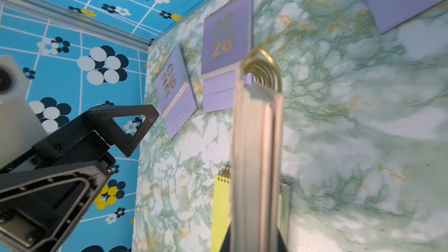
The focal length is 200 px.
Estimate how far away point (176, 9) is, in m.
0.59
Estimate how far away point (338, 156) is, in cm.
24.8
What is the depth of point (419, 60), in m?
0.21
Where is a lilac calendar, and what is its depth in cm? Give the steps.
Pixel: (228, 25)
Edge pixels: (224, 108), (228, 2)
Apparent size = √((228 − 224)² + (108 − 2)²) = 106 px
Actual size ≈ 21.1 cm
Distance = focal length × actual size / apparent size = 200 × 21.1 / 106 = 39.8 cm
